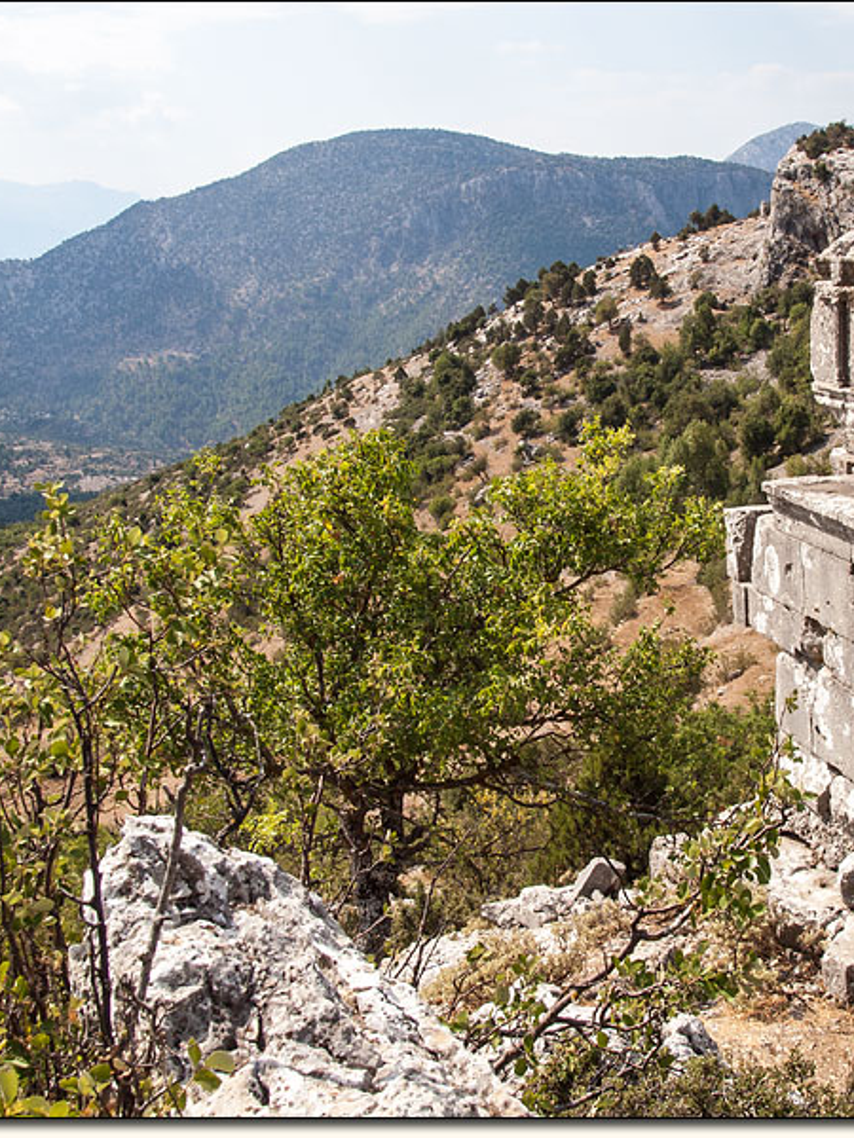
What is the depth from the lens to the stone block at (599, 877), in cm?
765.6
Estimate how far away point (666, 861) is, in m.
6.930
